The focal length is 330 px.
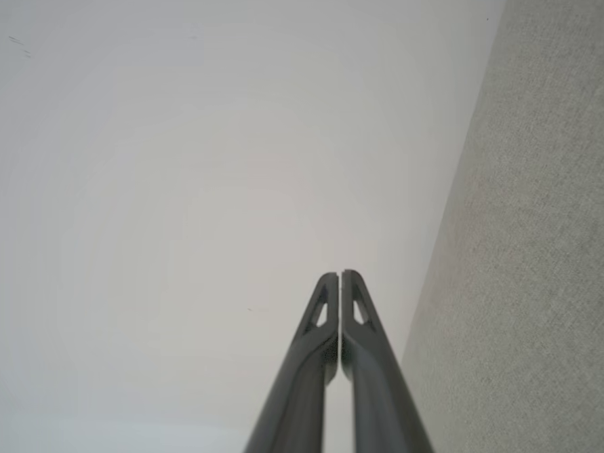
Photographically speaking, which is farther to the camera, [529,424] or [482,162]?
[482,162]

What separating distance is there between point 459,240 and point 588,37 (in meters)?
0.177

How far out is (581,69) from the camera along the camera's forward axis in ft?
0.526

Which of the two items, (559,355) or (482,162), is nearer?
(559,355)

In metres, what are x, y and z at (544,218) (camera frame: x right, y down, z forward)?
(0.139, -0.005, 0.180)

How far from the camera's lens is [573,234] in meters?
0.158

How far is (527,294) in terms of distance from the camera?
0.189 m

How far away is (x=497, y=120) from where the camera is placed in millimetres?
241

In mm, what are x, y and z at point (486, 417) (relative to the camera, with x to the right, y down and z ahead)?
(135, 140, 224)

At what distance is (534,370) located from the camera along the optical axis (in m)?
0.177

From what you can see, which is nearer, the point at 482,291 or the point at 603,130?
the point at 603,130

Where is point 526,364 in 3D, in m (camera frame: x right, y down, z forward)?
(0.135, 0.083, 0.184)

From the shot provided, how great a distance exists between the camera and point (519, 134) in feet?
0.689

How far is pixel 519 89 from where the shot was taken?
8.46 inches

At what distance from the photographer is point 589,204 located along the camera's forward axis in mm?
150

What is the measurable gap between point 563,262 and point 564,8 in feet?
0.464

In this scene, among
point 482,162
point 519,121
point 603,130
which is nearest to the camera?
point 603,130

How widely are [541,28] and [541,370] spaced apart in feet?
0.674

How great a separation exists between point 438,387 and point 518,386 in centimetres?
14.7

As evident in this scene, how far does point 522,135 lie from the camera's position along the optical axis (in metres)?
0.207

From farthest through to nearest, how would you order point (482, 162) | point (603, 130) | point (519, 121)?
1. point (482, 162)
2. point (519, 121)
3. point (603, 130)

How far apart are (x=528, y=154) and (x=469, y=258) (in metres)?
0.103

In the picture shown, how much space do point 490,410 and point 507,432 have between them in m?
0.022
